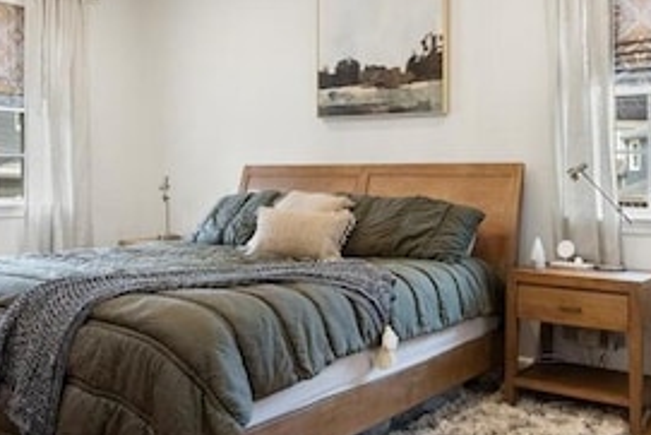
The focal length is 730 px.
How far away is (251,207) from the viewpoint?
431 centimetres

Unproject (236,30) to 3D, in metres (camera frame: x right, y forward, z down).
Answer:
(-0.58, 5.19, -1.26)

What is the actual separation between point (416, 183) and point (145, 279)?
2.06 m

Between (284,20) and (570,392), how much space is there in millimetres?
3011

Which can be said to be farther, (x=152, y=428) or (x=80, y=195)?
(x=80, y=195)

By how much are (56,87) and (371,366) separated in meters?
3.32

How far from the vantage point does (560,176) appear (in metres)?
3.66

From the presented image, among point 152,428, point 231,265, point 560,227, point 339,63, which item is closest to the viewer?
point 152,428

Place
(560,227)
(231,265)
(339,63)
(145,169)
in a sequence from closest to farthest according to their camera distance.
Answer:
(231,265)
(560,227)
(339,63)
(145,169)

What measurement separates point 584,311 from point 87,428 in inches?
81.7

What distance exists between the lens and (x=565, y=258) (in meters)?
3.49

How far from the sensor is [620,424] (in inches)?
121

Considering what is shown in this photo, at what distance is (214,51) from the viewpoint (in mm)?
5334

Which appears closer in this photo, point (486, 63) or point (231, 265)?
point (231, 265)

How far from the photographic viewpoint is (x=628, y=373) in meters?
3.20

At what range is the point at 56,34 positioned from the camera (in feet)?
16.6

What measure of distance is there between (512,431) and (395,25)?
8.08 ft

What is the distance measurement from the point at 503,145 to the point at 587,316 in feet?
3.90

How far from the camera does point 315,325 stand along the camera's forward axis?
7.71ft

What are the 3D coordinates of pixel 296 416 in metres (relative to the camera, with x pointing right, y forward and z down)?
(-0.09, 2.30, 0.64)

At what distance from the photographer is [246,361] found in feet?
6.77

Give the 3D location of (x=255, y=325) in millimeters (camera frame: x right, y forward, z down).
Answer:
(-197, 2143, 320)
